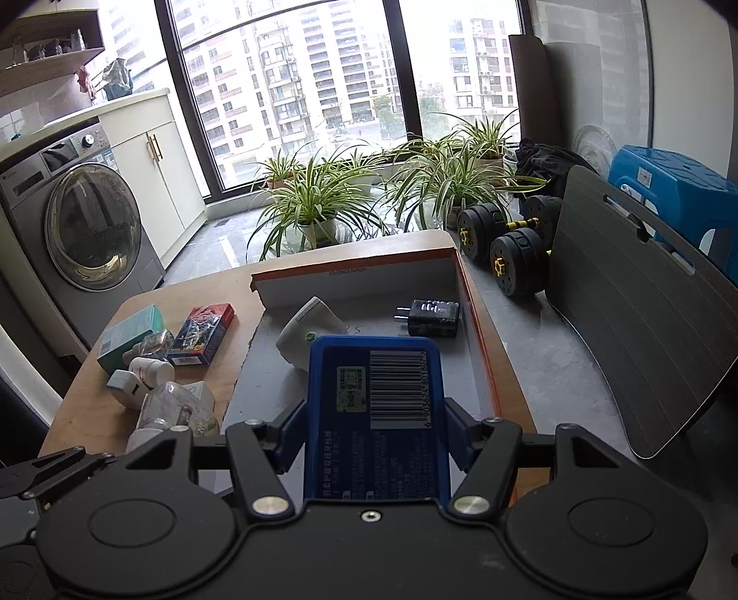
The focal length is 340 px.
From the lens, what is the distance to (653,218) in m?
0.425

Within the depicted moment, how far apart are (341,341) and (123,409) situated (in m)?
0.338

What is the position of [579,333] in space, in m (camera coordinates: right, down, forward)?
(0.497, 0.023, 0.718)

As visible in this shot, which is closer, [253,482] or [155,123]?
[253,482]

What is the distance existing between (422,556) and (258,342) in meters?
0.336

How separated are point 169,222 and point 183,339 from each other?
1.443m

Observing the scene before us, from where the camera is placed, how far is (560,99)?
1171 millimetres

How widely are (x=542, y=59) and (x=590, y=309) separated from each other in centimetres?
126.3

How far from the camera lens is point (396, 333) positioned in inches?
12.69

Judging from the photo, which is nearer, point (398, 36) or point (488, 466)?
point (488, 466)

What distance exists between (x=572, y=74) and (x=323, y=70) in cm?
120.8

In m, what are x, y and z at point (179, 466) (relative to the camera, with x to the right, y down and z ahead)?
(-0.046, 0.034, 0.068)

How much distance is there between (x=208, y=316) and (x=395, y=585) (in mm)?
398

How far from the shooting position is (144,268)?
1.215m

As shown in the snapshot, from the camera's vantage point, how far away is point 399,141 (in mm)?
1666

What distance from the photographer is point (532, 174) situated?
3.560 feet

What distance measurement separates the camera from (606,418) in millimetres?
571

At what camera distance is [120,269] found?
40.10 inches

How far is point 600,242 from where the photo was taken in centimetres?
59.5

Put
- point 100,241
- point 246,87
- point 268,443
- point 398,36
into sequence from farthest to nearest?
point 246,87 → point 398,36 → point 100,241 → point 268,443

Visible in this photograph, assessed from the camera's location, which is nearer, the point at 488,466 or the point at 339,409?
the point at 488,466

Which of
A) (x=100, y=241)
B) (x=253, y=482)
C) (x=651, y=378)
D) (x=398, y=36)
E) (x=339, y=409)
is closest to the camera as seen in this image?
(x=253, y=482)

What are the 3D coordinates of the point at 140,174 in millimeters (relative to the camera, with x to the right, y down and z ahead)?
(-1055, -682, 1200)
